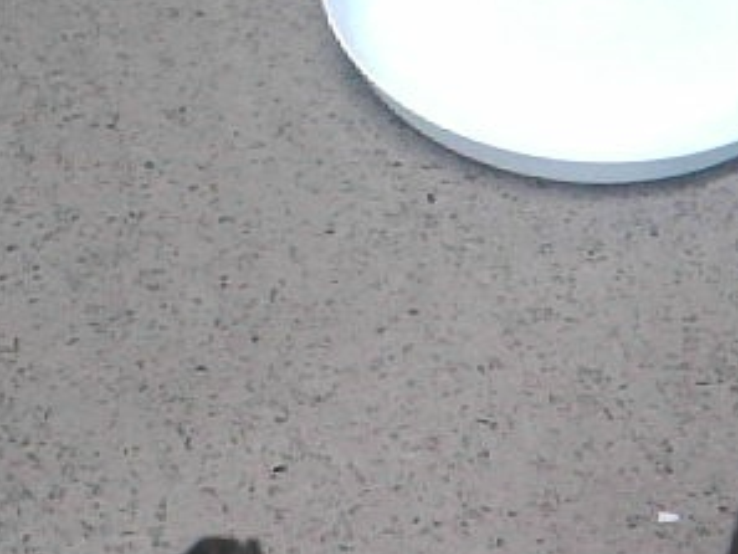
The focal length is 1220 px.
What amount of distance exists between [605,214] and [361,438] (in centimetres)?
10.5

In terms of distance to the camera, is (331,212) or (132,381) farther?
(331,212)

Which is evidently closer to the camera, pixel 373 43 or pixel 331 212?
pixel 331 212

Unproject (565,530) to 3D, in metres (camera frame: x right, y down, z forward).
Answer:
(0.049, 0.064, 0.302)

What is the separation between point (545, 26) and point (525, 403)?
0.490 ft

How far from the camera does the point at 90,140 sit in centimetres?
40.3

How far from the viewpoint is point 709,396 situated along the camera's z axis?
12.72 inches

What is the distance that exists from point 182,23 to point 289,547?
20.6 cm

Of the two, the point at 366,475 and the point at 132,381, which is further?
the point at 132,381

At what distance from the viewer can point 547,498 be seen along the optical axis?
30.9cm

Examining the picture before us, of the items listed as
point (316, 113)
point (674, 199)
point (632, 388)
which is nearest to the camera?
point (632, 388)

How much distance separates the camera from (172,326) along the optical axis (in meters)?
0.354

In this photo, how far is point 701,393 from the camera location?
32.4 centimetres

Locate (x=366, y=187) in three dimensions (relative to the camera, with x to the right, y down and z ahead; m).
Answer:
(-0.001, -0.028, 0.380)

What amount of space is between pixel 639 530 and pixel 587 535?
0.013 m

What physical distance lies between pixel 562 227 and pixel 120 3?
0.600ft

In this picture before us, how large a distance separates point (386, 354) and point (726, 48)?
0.161 meters

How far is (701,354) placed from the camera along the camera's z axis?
33.2 cm

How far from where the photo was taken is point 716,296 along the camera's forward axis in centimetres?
34.3

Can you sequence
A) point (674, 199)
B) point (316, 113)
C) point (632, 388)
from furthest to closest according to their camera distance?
point (316, 113) > point (674, 199) > point (632, 388)

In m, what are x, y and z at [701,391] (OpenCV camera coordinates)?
(0.091, 0.031, 0.324)

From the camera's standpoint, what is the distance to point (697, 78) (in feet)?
1.289

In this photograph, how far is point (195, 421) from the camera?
0.333 meters
